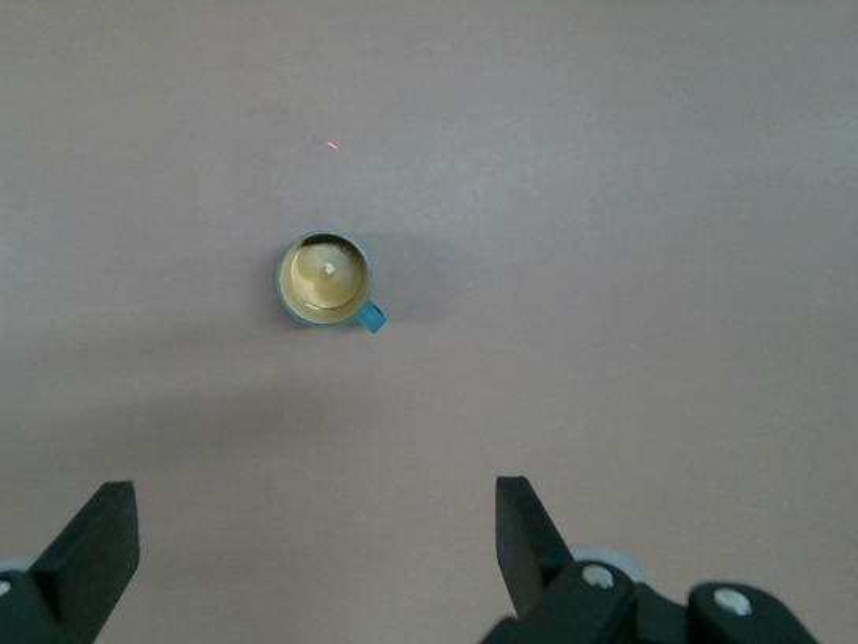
**Across, is the cup @ (324, 273) bigger than 20 centimeters?**
Nope.

**Could you estimate how far the cup @ (324, 273) is from the camera? Round it.**
The cup @ (324, 273) has a depth from the camera of 62 centimeters.

